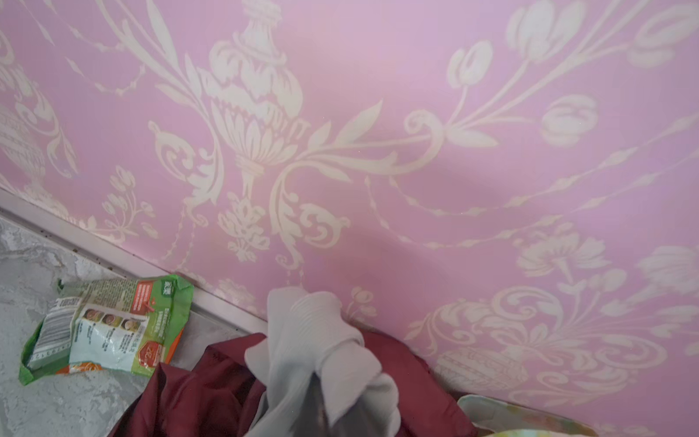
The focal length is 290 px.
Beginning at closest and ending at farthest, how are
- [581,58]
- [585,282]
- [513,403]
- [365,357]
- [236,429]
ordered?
1. [365,357]
2. [581,58]
3. [585,282]
4. [236,429]
5. [513,403]

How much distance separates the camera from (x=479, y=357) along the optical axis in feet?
0.997

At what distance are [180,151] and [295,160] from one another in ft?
0.350

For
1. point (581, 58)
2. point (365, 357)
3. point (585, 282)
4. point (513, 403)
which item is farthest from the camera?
point (513, 403)

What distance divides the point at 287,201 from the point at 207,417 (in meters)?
0.190

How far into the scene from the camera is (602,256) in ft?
0.642

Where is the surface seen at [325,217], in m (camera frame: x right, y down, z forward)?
(-0.020, -0.001, 0.240)

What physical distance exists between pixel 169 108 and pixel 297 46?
11.8cm

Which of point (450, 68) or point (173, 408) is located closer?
point (450, 68)

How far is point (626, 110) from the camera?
0.144m

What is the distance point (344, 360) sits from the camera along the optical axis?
3.36 inches

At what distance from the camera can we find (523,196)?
18.4 cm

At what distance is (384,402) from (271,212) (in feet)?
0.627

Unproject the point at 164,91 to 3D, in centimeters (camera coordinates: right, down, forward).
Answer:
(-13.4, -8.6, 20.3)

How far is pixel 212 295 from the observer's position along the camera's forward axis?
0.390 metres

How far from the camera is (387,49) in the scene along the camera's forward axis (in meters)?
0.152

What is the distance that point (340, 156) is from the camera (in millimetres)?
199

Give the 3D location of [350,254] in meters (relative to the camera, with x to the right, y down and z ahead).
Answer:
(0.000, 0.029, 0.259)

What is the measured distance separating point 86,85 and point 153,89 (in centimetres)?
7.0

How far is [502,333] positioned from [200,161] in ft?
0.968

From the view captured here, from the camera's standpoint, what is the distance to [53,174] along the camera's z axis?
31.5 centimetres

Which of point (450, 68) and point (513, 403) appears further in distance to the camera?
point (513, 403)

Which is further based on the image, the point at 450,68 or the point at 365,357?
the point at 450,68
